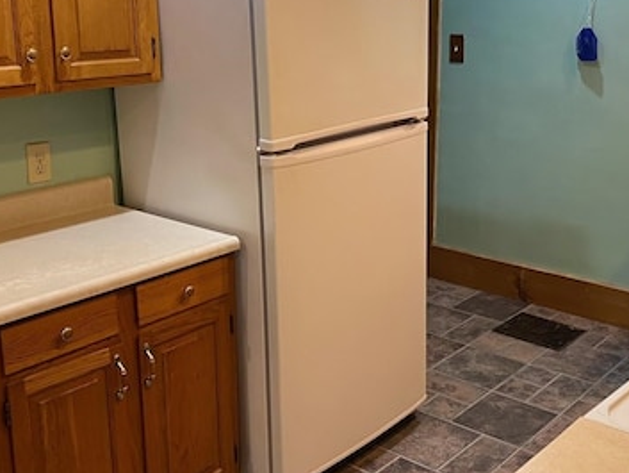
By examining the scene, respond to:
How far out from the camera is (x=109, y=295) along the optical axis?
2238 mm

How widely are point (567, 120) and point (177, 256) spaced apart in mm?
2242

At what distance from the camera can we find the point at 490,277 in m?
4.37

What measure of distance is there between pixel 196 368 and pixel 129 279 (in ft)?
1.34

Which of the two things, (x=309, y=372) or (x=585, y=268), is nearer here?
(x=309, y=372)

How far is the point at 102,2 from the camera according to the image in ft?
7.85

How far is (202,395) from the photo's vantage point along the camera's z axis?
2565 mm

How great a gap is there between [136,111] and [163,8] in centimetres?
37

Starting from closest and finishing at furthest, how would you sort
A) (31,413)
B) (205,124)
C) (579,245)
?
(31,413) < (205,124) < (579,245)

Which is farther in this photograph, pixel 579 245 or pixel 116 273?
pixel 579 245

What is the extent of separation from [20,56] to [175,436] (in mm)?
1121

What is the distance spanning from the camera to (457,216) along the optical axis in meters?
4.47

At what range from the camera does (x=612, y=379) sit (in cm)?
343

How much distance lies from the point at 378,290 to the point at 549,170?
159 centimetres

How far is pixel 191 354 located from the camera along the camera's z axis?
250 cm

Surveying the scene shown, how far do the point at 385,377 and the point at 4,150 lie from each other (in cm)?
141

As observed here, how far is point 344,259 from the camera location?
105 inches

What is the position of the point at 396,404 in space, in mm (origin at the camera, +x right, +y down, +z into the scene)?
(290, 585, 3027)

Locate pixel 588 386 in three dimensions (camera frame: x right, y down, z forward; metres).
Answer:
(1.10, 0.60, 3.38)

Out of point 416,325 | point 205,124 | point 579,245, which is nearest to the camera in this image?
point 205,124

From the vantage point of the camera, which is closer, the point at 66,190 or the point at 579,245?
the point at 66,190

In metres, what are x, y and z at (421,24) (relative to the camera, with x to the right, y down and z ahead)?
(0.35, -0.69, 2.74)

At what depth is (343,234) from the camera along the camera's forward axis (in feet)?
8.66
